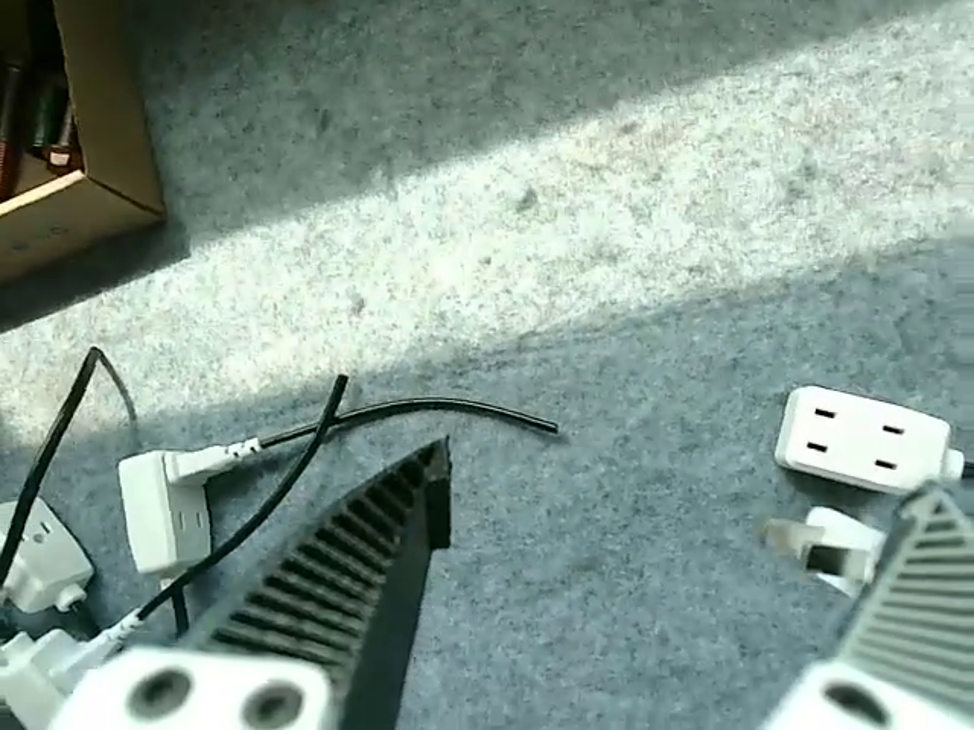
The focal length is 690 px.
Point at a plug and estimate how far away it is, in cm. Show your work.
Location: (843, 437)
Edge pixels: (862, 487), (883, 402)
Apparent span = sqrt((883 - 862)**2 + (487 - 402)**2) = 88 px
Actual span ~ 2.9 cm
Depth = focal length * actual span / apparent span = 690 * 2.9 / 88 = 22.7 cm
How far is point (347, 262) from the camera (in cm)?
30.3
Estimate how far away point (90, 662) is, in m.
0.272
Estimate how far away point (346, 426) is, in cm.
29.2
